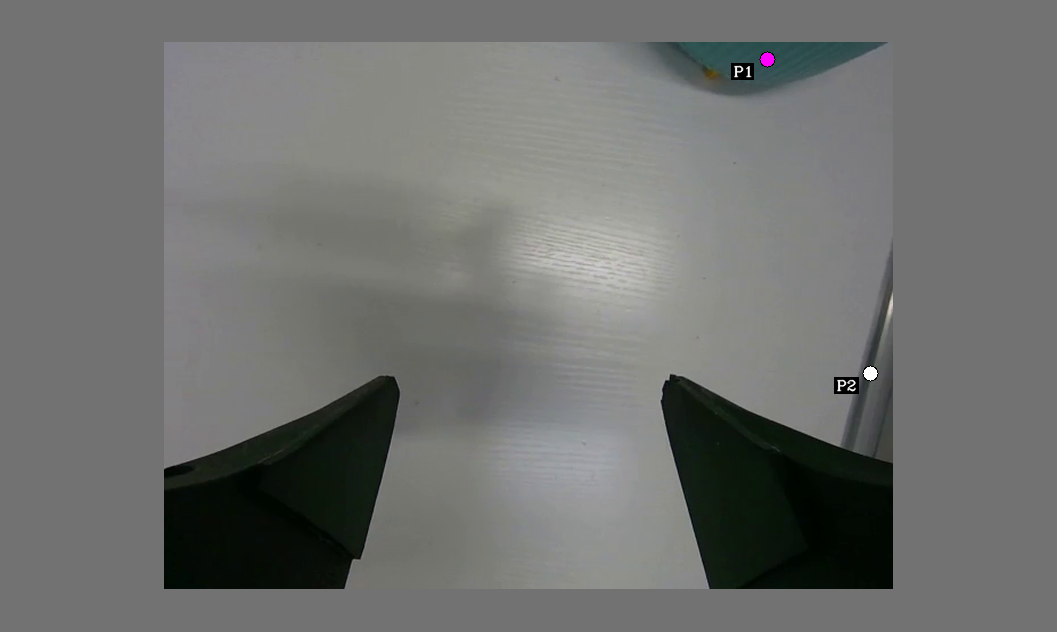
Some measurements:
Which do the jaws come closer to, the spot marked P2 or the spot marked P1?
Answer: It's the spot marked P1.
